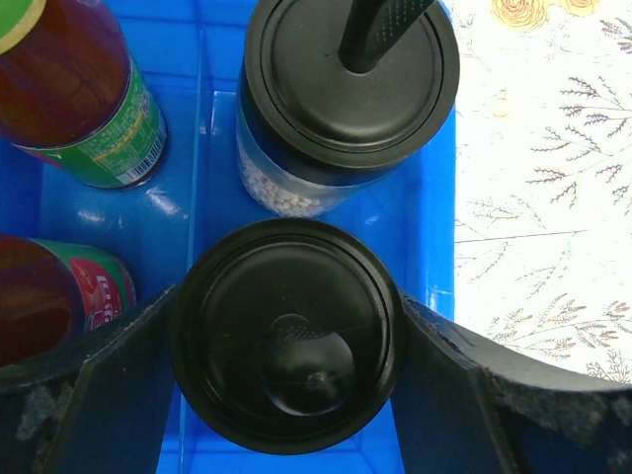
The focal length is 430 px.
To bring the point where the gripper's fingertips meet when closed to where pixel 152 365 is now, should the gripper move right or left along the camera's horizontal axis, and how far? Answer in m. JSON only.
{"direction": "left", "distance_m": 0.031}

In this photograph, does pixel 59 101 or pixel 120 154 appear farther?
pixel 120 154

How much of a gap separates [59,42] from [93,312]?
0.081m

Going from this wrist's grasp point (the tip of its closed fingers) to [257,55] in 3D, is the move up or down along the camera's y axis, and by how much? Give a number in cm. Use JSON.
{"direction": "up", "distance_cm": 6.8}

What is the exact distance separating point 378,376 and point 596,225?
0.213 metres

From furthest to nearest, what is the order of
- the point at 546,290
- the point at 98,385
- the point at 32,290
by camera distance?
the point at 546,290 > the point at 32,290 > the point at 98,385

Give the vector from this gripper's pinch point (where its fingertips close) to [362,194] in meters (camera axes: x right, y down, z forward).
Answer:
(0.037, -0.043, 0.081)

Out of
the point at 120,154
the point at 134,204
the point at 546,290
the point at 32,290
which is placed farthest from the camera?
the point at 546,290

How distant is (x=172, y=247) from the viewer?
211mm

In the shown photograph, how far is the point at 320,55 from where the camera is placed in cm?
11.4

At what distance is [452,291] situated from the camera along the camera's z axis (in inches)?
5.95

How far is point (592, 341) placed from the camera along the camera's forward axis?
0.832 ft

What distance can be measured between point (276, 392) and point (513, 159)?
214 mm

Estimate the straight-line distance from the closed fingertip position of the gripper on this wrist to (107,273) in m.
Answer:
0.069

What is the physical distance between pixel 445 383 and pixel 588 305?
0.689ft

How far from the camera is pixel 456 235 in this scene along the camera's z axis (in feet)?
0.800

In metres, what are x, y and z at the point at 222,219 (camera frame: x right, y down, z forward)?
(-0.048, -0.009, 0.216)

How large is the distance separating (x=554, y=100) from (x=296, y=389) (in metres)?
0.247

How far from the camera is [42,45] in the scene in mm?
92

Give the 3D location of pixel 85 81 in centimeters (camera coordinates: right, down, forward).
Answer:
(-6.3, -4.2, 11.1)

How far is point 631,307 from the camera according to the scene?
259mm

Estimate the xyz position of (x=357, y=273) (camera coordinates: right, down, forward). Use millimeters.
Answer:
(11, 9, 112)

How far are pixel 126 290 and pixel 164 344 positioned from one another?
0.213 feet

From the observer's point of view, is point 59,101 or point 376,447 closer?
point 59,101

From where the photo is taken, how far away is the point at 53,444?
63mm

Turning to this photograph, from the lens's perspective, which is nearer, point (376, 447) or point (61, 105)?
point (61, 105)

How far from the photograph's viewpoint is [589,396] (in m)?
0.048
